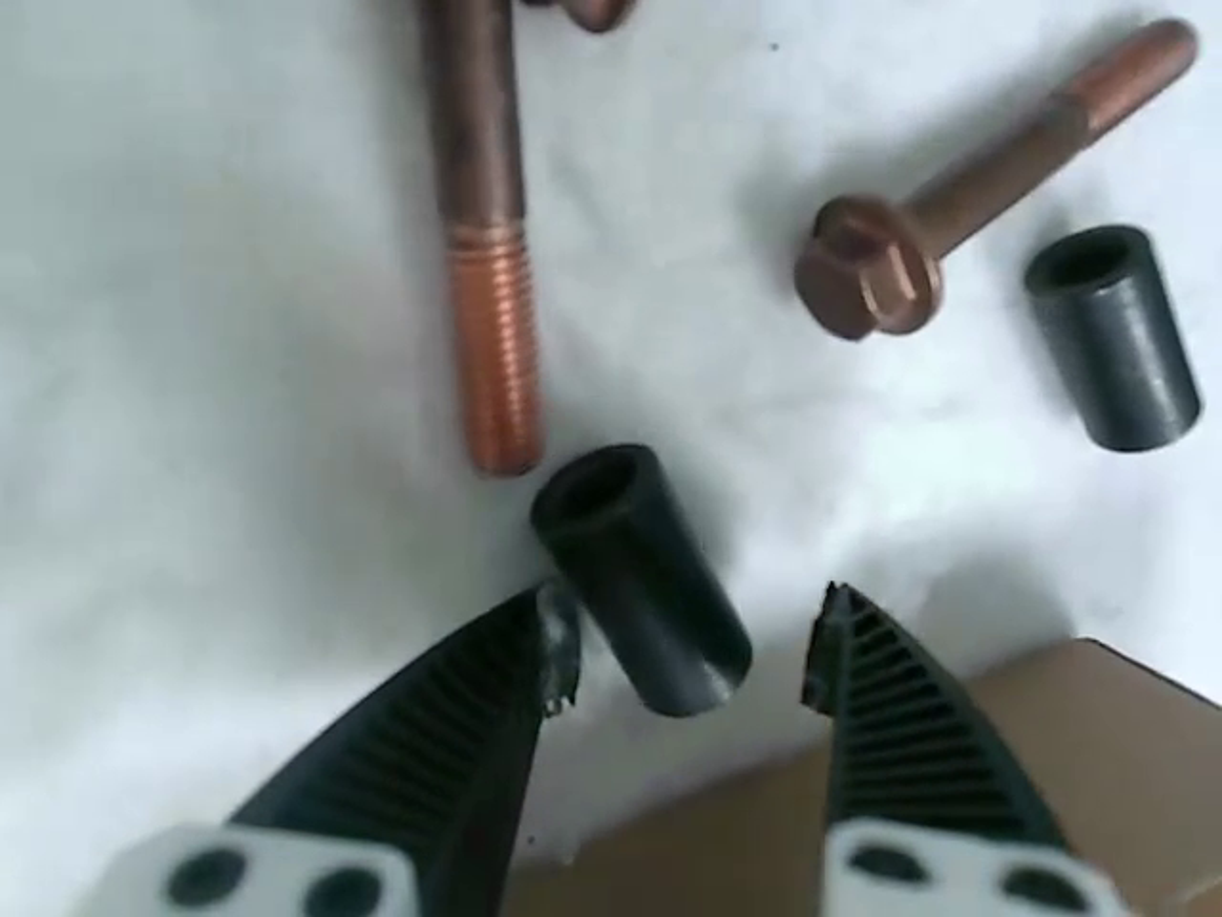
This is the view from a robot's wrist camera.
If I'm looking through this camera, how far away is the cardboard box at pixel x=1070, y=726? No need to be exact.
0.15 metres

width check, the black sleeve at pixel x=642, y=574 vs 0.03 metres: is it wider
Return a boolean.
False

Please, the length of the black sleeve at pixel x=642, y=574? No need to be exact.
0.04 metres

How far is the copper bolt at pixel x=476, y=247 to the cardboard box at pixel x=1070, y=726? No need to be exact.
0.12 metres

